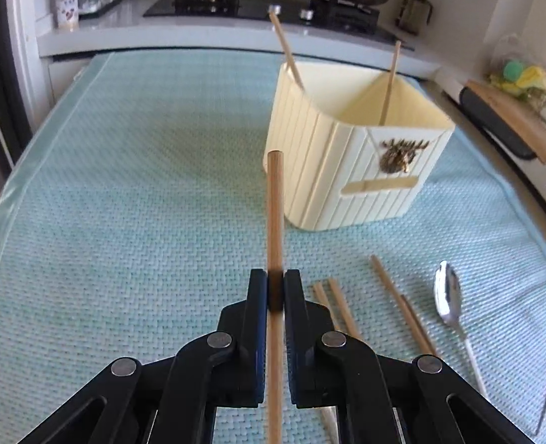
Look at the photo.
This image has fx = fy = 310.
Compare point (x=411, y=238) with point (x=153, y=302): which one is closer to the camera? Answer: point (x=153, y=302)
Is point (x=484, y=354) out past 0.1 m from the camera? Write 1 for yes and 0 for no. Answer: 1
Tell me how far into the scene point (x=219, y=169) sits, measured from the camera. [meters] Number only. Answer: 0.34
What is the depth value of point (x=125, y=380) (meters)? Number only. Answer: 0.06
